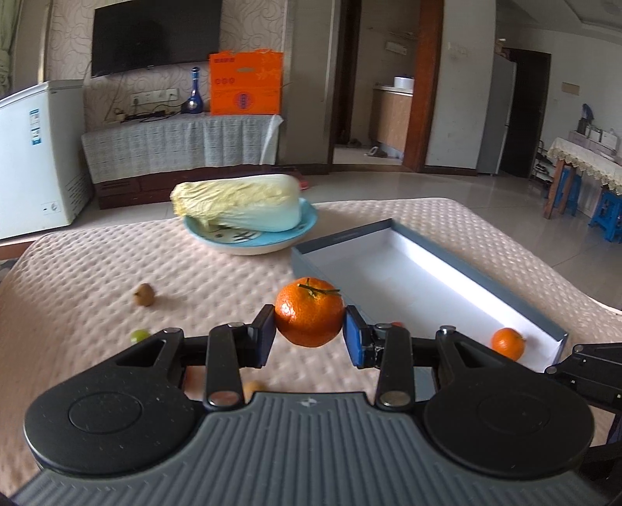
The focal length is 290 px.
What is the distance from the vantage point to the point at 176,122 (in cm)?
140.0

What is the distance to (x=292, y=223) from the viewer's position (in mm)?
421

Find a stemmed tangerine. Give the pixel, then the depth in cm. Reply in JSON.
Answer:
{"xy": [310, 312], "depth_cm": 13.3}

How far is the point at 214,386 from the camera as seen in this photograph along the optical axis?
0.064 metres

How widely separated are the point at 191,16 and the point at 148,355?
208.8cm

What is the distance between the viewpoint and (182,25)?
1346mm

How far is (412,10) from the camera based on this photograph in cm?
271.4

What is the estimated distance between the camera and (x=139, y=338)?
0.220m

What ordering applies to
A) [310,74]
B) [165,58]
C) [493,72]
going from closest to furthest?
[165,58], [310,74], [493,72]

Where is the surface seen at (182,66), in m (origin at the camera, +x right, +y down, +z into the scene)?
(-0.857, -1.187, 1.544)

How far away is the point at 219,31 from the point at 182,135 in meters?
0.785

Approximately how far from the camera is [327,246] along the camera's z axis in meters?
0.369

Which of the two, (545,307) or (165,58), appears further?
(165,58)

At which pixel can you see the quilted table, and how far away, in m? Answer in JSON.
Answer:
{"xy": [78, 272], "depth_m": 0.313}

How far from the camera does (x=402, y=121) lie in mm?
2830

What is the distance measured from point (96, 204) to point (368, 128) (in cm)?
312.6

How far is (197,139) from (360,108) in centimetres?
245.7

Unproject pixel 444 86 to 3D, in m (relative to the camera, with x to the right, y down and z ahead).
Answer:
(1.251, -1.465, 2.209)
